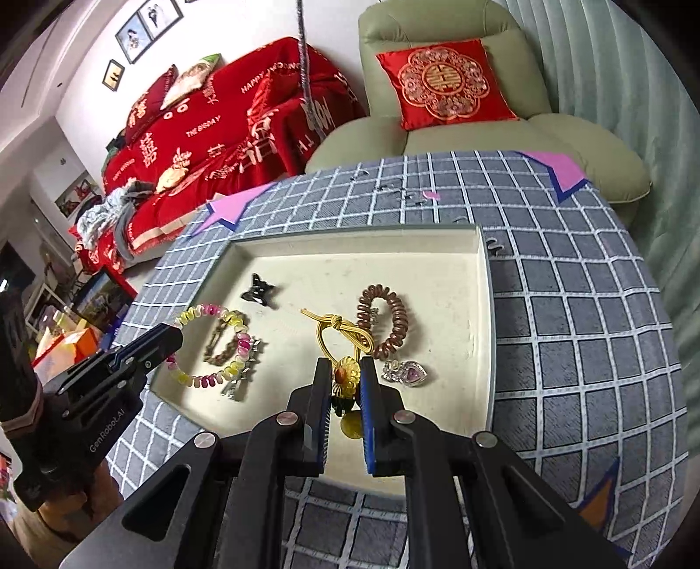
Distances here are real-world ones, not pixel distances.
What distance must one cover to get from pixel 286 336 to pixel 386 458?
0.186 metres

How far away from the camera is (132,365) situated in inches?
5.02

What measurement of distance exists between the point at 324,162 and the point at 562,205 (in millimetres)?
542

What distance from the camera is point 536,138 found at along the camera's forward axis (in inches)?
19.85

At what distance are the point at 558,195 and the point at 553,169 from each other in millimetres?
77

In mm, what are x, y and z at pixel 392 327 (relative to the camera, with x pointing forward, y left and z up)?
(211, -39, -22)

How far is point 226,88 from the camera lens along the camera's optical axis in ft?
3.592

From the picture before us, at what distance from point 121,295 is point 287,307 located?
63.0 centimetres

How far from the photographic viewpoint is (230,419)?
7.99 inches

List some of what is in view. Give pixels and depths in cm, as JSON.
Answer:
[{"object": "flower charm", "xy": [345, 374], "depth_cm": 11.8}, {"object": "heart charm", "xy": [411, 374], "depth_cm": 18.0}, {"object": "silver hair clip", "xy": [235, 383], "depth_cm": 22.2}]

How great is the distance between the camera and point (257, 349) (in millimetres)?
238

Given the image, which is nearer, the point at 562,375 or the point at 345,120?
the point at 562,375

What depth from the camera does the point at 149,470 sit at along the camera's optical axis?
0.621 feet

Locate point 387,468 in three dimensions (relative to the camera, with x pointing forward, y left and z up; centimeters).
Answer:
(6.2, -1.2, -4.6)

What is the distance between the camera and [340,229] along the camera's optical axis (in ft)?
0.847

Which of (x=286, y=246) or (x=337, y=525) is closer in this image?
(x=337, y=525)

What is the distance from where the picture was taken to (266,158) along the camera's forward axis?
80.3 centimetres

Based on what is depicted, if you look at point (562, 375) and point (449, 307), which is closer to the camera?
point (562, 375)
